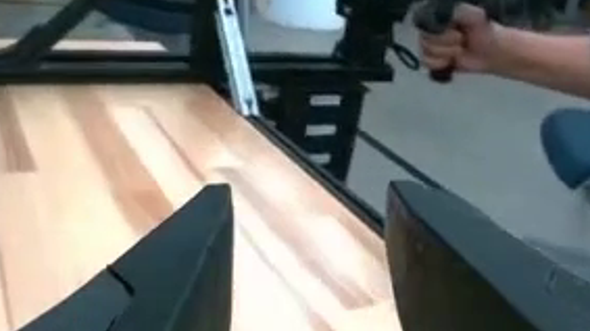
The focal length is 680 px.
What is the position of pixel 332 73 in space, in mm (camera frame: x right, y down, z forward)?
(48, -122, 891)

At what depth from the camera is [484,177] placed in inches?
107.64

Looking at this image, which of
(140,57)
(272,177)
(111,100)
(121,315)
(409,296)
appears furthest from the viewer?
(140,57)

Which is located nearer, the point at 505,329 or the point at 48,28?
the point at 505,329

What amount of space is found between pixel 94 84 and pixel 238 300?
0.416 meters

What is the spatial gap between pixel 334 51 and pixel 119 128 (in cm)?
42.0

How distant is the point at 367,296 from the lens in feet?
1.466

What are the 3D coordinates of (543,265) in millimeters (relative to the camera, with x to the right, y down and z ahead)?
(27, 11, 79)

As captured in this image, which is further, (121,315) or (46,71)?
(46,71)

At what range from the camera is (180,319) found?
6.5 cm

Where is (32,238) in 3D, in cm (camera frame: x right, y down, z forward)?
(-17.3, 4.8, 43.9)

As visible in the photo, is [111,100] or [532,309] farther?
[111,100]

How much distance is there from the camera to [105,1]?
0.717m

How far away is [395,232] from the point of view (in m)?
0.103

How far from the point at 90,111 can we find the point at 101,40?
256 millimetres

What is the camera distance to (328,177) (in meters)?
0.602

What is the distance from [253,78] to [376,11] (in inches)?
7.85

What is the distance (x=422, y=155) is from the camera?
2.869 meters

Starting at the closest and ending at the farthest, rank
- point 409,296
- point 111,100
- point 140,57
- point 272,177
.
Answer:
point 409,296 < point 272,177 < point 111,100 < point 140,57

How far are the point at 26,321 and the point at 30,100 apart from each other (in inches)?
14.07

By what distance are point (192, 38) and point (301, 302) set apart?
1.500ft

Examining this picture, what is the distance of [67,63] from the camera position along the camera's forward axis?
0.743 meters

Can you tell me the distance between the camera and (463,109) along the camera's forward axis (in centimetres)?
354.7
